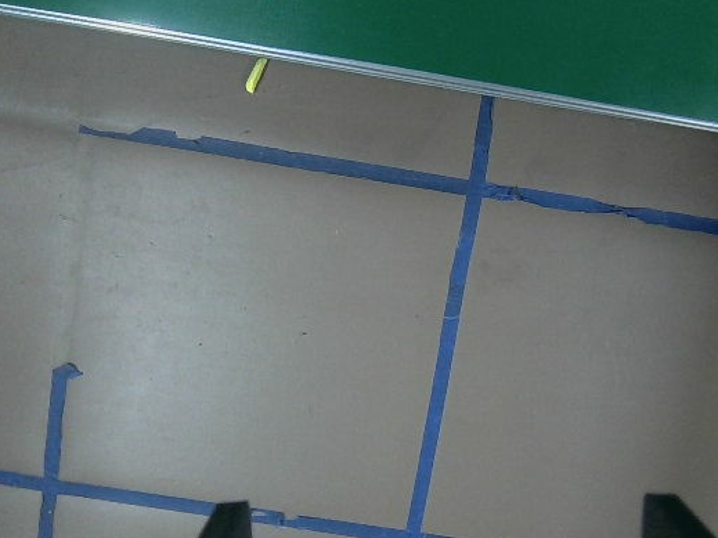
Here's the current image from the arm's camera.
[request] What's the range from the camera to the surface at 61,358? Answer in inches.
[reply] It's roughly 17.4 in from the lens.
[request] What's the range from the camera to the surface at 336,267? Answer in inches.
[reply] It's roughly 16.7 in from the lens.
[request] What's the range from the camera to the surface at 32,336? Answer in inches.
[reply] It's roughly 17.3 in from the lens.
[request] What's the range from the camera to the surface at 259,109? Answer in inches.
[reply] It's roughly 16.3 in from the lens.
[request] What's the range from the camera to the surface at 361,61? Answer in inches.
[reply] It's roughly 13.0 in from the lens.
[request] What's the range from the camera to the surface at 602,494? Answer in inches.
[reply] It's roughly 17.2 in from the lens.
